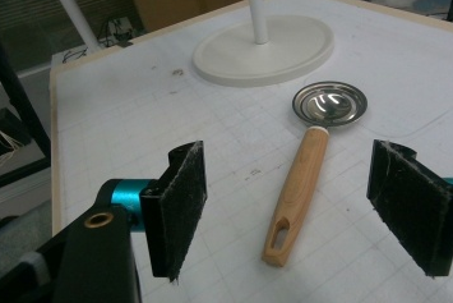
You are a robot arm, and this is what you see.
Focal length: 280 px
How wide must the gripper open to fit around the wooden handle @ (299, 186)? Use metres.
0.020

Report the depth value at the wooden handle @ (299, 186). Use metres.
0.201

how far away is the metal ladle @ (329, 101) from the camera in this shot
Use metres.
0.276

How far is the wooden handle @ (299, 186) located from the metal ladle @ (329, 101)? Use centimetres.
11.4

